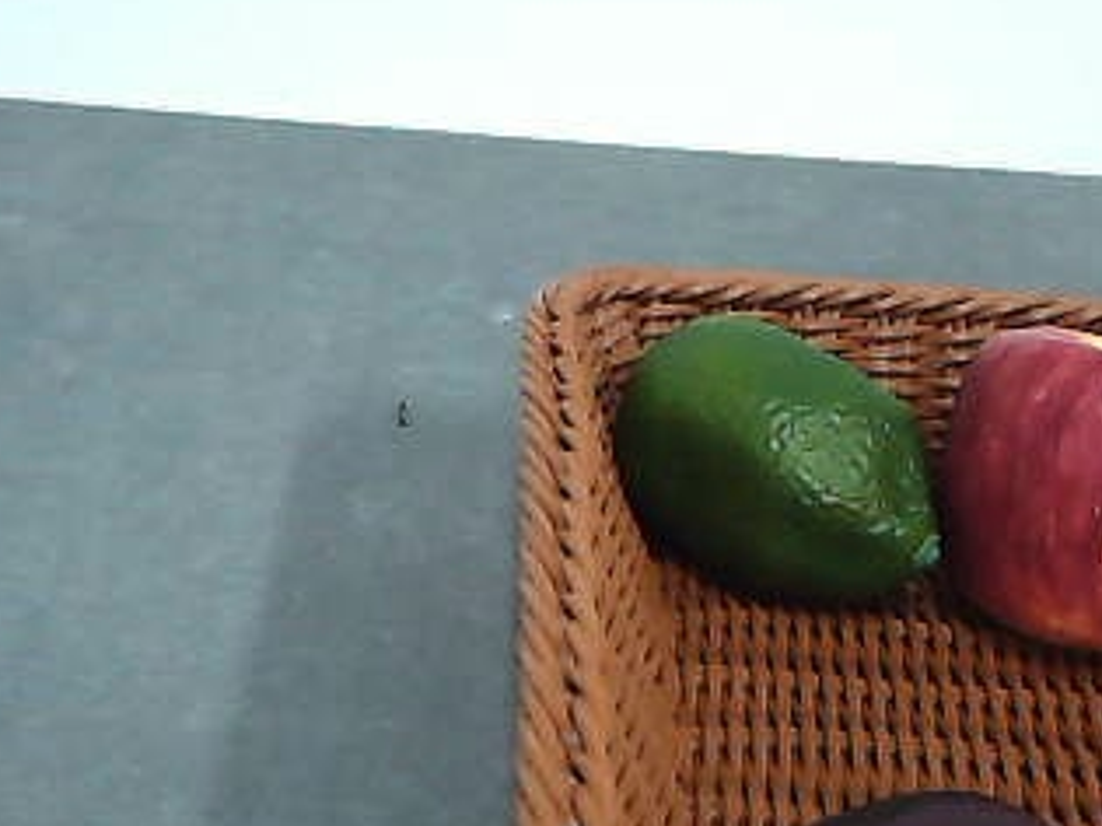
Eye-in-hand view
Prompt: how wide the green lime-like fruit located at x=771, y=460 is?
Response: approx. 8.1 cm

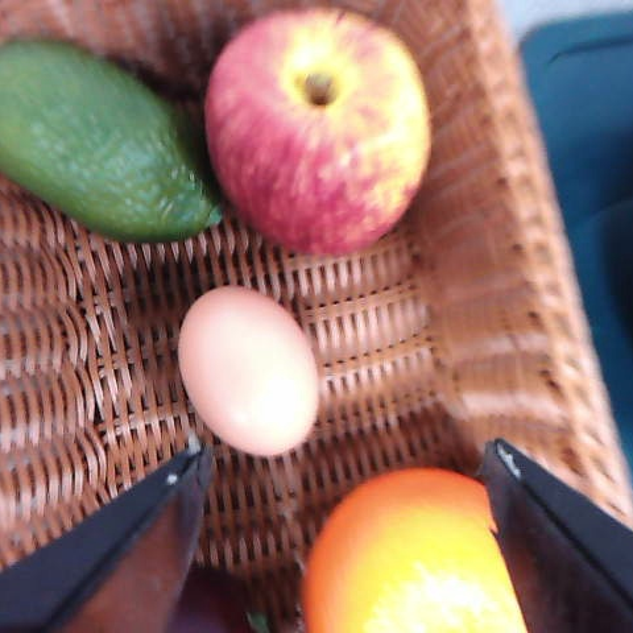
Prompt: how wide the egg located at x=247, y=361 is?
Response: approx. 4.2 cm

